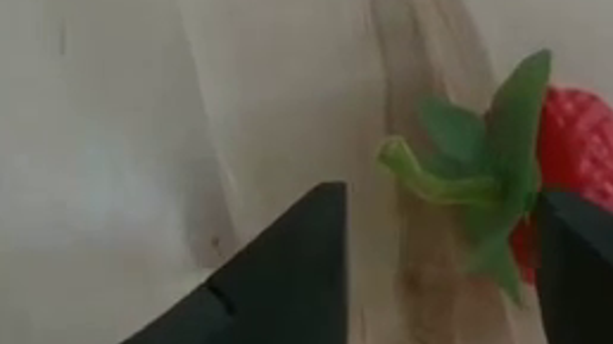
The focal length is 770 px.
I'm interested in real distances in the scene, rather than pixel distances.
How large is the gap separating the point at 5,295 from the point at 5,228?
12 mm

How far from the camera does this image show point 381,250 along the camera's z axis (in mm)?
143

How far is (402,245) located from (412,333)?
0.052 ft

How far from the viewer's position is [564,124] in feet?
0.389

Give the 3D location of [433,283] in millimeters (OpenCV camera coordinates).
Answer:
(23, 20, 143)

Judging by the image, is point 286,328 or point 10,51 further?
point 10,51

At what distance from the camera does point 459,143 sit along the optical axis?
126mm

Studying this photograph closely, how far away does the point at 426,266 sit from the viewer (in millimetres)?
143

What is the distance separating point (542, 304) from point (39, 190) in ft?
0.295

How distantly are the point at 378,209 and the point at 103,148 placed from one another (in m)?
0.051

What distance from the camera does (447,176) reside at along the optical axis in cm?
12.5

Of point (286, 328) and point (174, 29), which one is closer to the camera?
point (286, 328)

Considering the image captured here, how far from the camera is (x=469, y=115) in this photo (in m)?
0.128

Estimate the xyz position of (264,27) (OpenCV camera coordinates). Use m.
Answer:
(-0.007, -0.027, 0.144)

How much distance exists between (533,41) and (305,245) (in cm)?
8.0

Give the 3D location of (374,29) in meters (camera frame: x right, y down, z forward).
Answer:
(0.013, -0.027, 0.144)

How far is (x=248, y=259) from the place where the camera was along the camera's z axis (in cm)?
8.1

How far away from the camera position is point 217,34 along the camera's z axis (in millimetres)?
144

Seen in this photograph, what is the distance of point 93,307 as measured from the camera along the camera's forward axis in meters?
0.145

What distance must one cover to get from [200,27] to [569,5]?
0.070m
